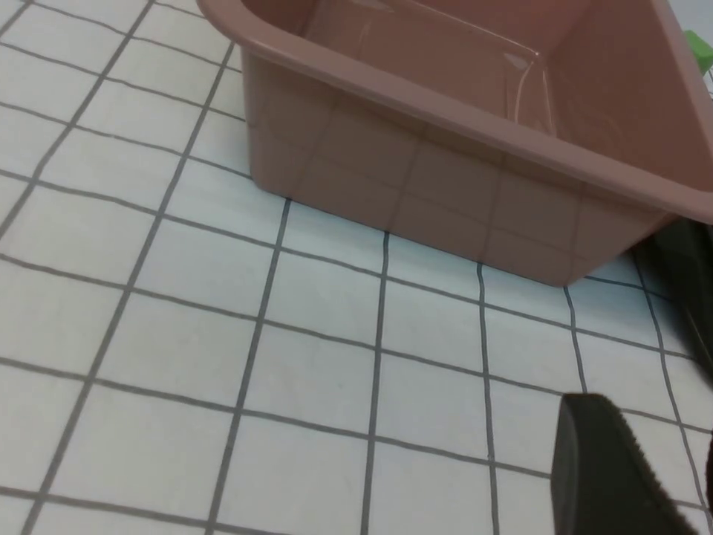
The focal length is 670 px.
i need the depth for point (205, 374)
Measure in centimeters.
The camera is 23.8 centimeters from point (205, 374).
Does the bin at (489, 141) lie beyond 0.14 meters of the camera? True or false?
True
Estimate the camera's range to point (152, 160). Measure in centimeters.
Approximately 30.1 centimeters.
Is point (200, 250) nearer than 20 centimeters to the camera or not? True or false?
False
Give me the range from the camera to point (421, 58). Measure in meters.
I'd say 0.450 meters.
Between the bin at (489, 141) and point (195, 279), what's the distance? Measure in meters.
I'd say 0.124 meters.
